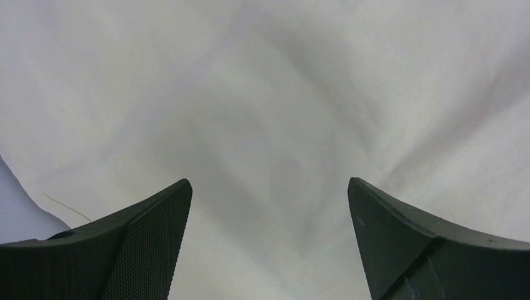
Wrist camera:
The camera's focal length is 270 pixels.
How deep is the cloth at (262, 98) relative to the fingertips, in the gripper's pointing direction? 3.7 inches
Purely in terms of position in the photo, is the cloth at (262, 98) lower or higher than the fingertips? higher
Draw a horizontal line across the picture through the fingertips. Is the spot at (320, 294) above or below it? below
